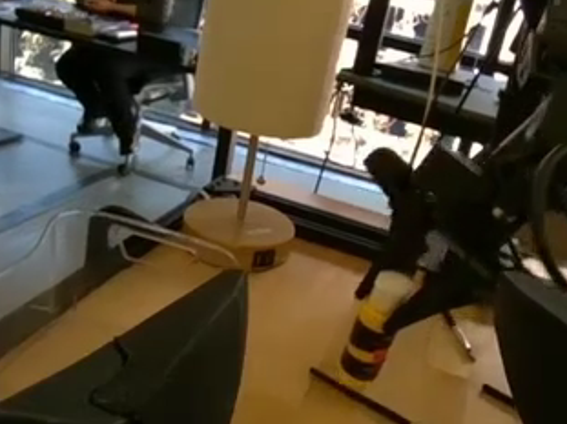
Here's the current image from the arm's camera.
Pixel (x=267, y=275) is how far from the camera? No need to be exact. 0.7 metres.
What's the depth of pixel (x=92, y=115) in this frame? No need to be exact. 3.1 metres.
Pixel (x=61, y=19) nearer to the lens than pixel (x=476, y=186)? No.
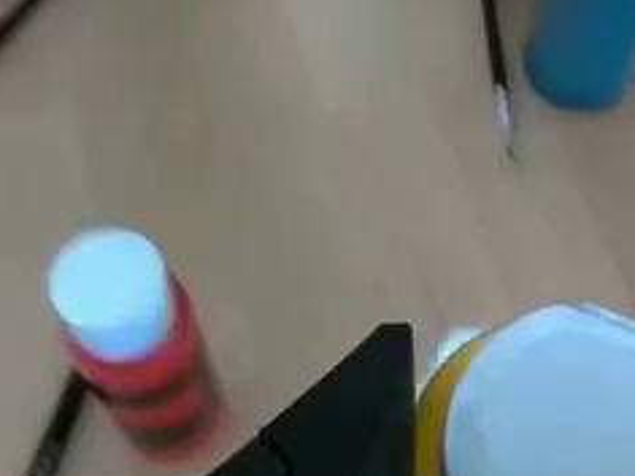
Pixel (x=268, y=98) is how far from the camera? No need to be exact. 0.4 metres.
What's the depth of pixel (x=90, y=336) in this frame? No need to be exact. 0.2 metres.
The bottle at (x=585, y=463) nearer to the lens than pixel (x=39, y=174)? Yes.
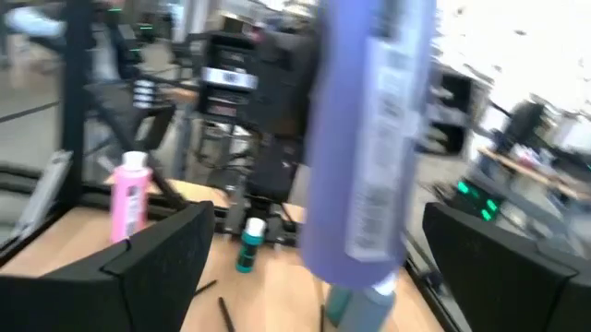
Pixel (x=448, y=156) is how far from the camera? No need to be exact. 0.2 metres.
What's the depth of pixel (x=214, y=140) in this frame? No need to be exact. 3.2 metres.
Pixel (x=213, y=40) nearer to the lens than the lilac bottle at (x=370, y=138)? No.
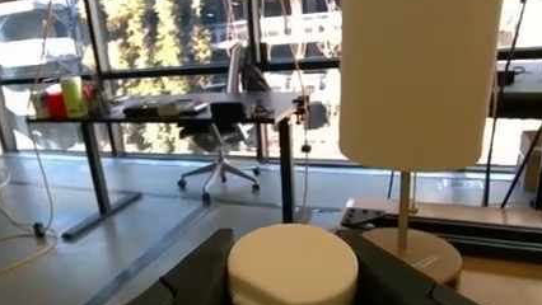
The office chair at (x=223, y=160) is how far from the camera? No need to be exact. 3.2 metres.
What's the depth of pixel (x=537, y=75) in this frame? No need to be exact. 1.1 metres.
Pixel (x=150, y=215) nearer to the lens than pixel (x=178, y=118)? No.
